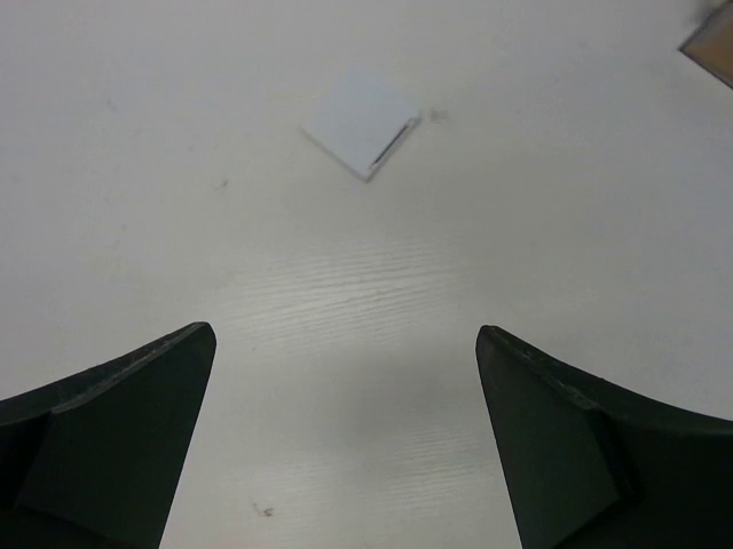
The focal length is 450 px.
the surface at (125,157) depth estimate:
39cm
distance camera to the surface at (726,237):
36cm
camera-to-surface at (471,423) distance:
35cm
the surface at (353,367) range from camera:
36cm
